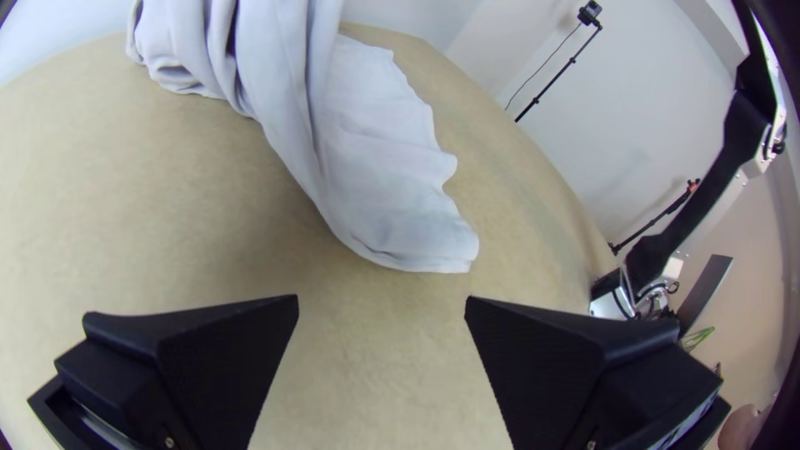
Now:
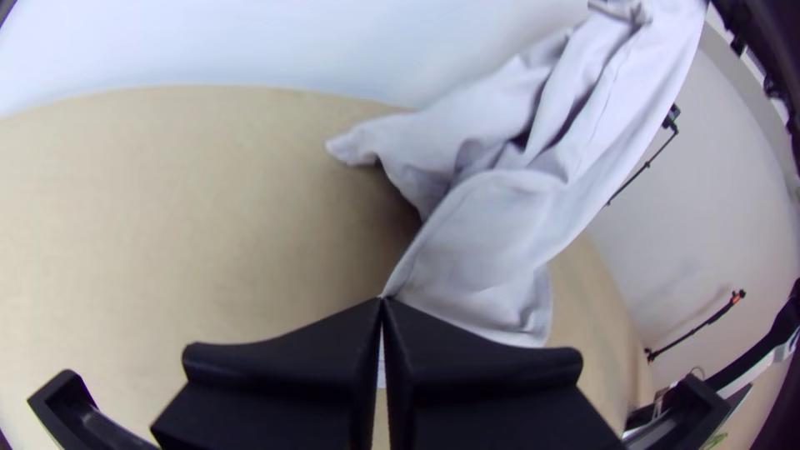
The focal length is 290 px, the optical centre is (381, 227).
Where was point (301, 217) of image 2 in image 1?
[160, 95]
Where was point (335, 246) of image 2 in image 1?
[187, 107]
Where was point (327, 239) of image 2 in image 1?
[181, 104]
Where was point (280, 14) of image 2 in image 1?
out of view
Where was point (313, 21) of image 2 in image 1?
out of view
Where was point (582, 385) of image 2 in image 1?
[518, 239]
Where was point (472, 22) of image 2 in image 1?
out of view
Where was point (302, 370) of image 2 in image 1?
on the gripper
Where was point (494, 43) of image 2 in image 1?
out of view
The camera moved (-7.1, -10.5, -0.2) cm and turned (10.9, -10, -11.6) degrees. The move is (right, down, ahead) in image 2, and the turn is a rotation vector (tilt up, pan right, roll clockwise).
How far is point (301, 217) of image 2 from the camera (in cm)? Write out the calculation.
Match in image 1: (160, 95)
Lens distortion: too large to triangulate
Estimated depth ≈ 23.4 cm
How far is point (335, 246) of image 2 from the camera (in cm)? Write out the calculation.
Match in image 1: (187, 107)
Lens distortion: too large to triangulate
Estimated depth ≈ 23.3 cm
